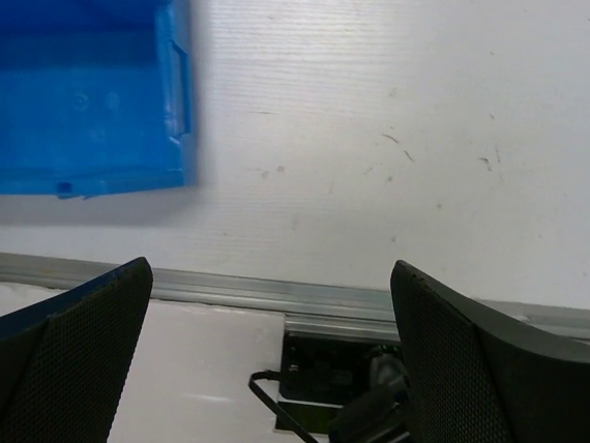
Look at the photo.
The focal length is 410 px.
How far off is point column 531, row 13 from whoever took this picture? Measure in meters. 0.337 meters
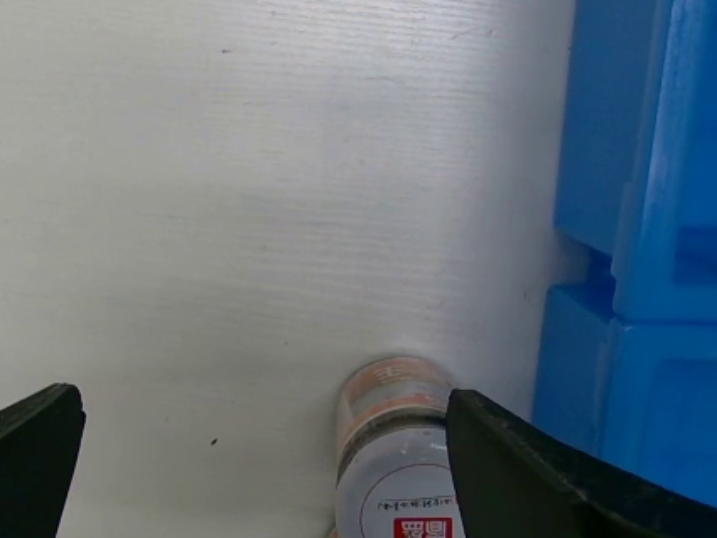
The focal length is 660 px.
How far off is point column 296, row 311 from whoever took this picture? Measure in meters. 0.310 meters
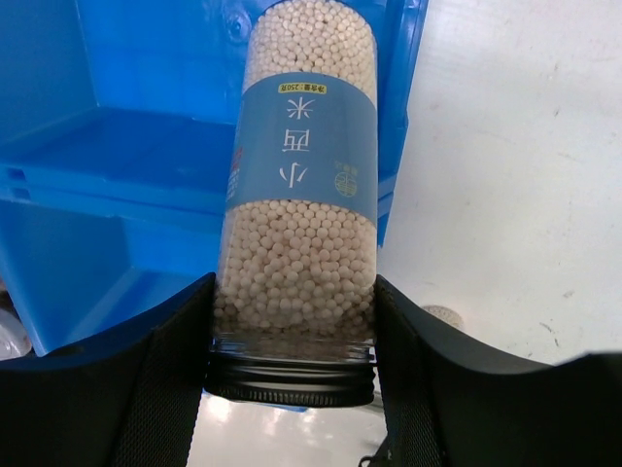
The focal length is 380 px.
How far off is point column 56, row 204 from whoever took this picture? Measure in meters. 0.203 meters
